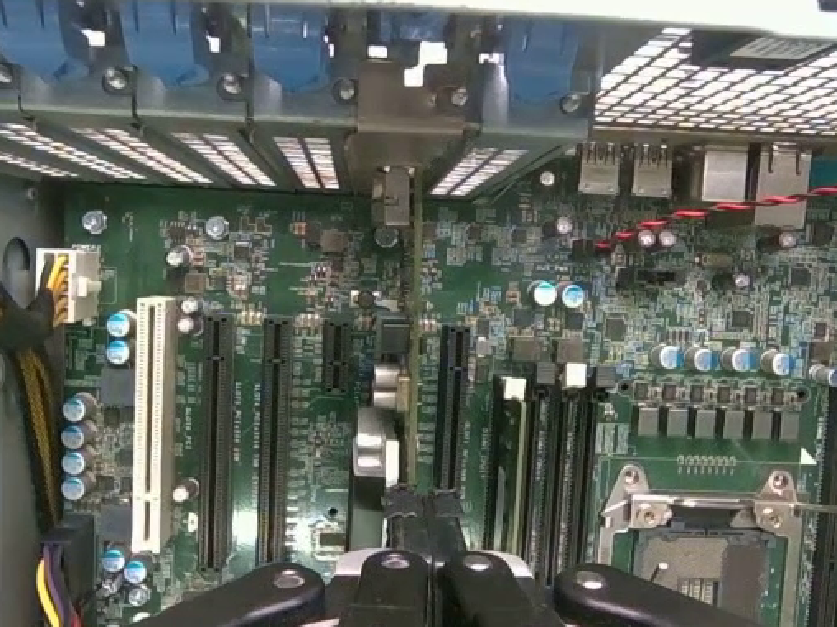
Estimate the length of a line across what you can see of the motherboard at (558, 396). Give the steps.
Actual size: about 27.3 cm
Opposite edges: (68, 394), (829, 398)
Apparent size = sqrt((829 - 68)^2 + (398 - 394)^2) = 761 px
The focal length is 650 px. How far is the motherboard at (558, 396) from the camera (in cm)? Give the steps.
Distance = focal length * actual size / apparent size = 650 * 27.3 / 761 = 23.3 cm
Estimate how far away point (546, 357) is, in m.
0.230
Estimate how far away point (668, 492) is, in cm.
23.4
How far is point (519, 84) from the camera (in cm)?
10.9
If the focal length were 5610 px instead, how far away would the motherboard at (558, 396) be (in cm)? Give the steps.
Distance = focal length * actual size / apparent size = 5610 * 27.3 / 761 = 201.3 cm
